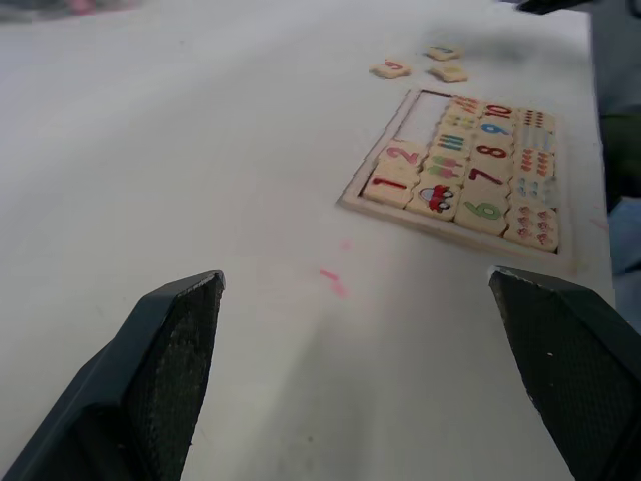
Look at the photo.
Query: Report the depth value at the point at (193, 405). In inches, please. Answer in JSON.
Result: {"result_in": 3.1}
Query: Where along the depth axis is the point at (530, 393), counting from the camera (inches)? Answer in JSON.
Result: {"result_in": 3.3}
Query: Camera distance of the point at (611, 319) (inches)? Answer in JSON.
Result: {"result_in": 2.7}
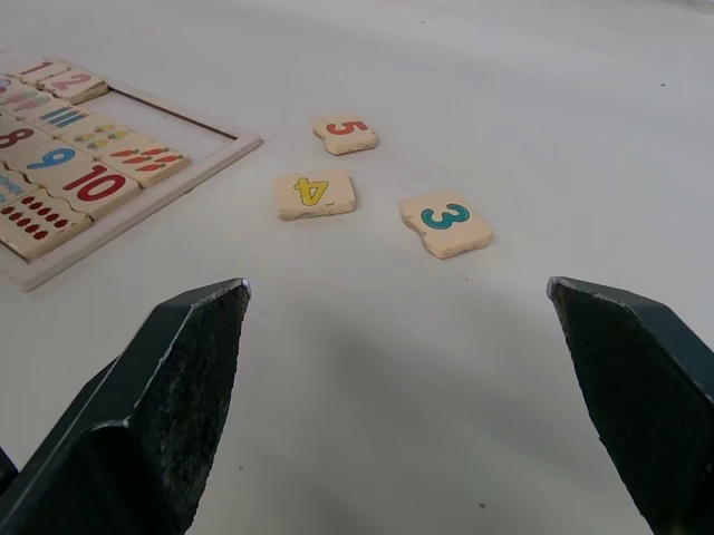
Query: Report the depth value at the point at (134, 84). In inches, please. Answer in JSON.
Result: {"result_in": 11.1}
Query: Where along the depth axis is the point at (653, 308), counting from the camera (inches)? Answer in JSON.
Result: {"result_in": 2.9}
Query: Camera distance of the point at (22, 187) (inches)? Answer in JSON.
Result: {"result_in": 7.7}
